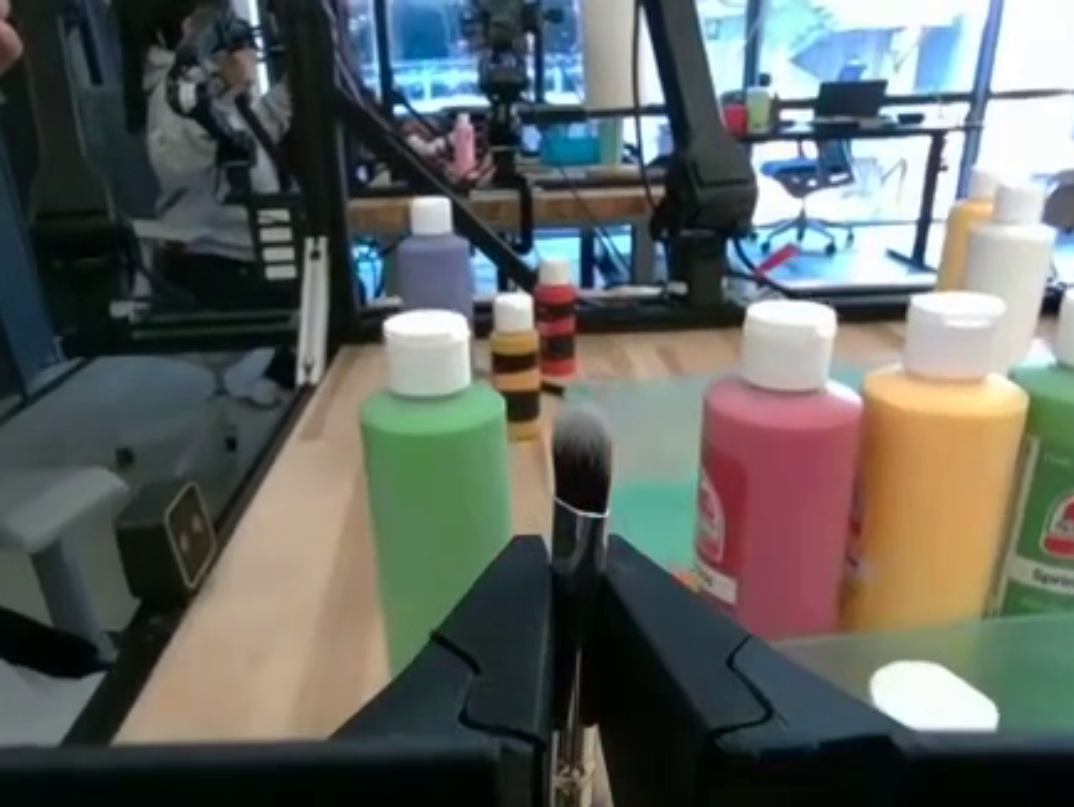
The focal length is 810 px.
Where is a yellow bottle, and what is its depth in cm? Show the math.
Location: (944, 409)
Endpoints: (922, 627), (955, 292)
Span in pixels = sqrt((955 - 922)^2 + (627 - 292)^2) = 337 px
Physical span: about 11.1 cm
Depth = focal length * physical span / span in pixels = 810 * 11.1 / 337 = 26.7 cm
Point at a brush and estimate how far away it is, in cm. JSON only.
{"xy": [580, 436], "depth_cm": 9.5}
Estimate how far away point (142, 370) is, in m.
3.385
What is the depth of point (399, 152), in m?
0.734
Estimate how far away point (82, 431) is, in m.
2.805
